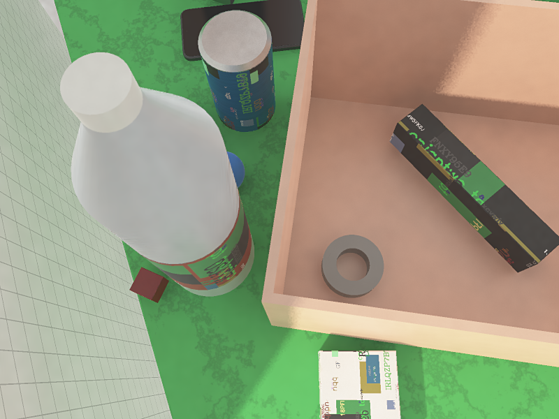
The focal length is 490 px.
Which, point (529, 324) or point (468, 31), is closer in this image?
point (468, 31)

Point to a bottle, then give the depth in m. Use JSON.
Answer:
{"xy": [157, 176], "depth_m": 0.242}

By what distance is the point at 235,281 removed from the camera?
46.4 centimetres

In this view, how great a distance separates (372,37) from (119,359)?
65.5cm

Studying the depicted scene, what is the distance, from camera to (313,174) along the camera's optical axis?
521mm

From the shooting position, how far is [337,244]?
477 mm

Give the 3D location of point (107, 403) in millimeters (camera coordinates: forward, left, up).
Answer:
(703, 246, -279)

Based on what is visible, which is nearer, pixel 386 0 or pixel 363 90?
pixel 386 0

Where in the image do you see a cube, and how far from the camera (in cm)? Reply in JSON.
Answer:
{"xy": [149, 285], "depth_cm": 46.7}

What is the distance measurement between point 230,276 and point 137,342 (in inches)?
23.92

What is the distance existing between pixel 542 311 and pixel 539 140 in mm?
183

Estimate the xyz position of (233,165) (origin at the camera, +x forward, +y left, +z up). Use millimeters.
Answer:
(487, 45, 44)

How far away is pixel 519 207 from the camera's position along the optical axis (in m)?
0.460

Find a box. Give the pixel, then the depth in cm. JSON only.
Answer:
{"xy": [474, 190], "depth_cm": 46.6}

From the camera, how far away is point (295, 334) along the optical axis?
0.473 m

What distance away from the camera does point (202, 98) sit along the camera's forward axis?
21.91 inches

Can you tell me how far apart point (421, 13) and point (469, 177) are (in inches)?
6.29

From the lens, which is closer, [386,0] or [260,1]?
[386,0]

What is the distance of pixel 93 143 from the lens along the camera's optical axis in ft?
0.746

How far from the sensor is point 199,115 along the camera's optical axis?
27.2 cm
